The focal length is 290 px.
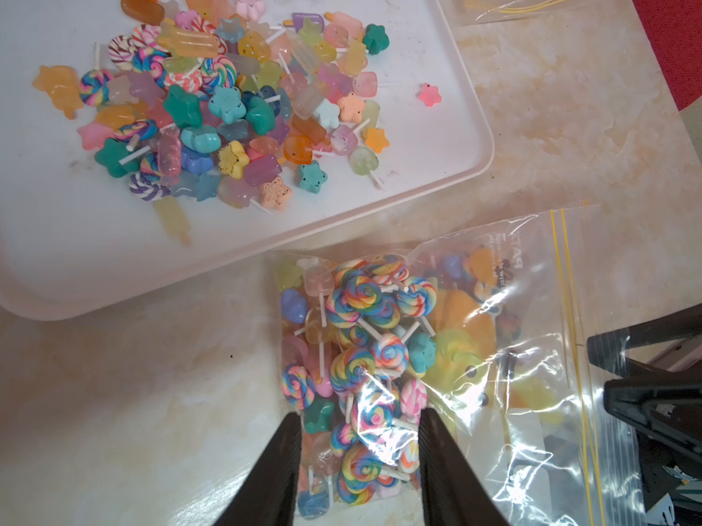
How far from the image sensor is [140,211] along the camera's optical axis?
0.201 metres

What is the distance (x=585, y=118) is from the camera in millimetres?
338

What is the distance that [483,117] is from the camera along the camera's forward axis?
0.917 feet

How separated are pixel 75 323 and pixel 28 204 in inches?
2.97

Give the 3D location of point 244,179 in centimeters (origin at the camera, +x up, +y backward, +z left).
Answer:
(5.6, -20.9, 7.5)

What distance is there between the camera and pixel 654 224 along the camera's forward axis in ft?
1.124

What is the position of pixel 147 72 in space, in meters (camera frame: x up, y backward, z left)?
(0.121, -0.198, 0.137)

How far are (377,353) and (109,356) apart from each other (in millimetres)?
168

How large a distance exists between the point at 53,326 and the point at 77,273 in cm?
3.2

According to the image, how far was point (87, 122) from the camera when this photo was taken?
200 millimetres

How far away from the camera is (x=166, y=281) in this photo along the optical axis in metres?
0.198

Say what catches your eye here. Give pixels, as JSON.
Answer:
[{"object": "clear ziploc bag", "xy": [508, 364]}]

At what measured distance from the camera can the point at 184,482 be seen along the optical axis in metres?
0.189

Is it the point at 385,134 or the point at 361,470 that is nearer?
the point at 361,470

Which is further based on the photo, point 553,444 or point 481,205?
point 481,205

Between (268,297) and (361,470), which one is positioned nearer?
(361,470)

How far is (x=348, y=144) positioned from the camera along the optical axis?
247mm

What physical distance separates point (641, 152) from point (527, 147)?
0.180m
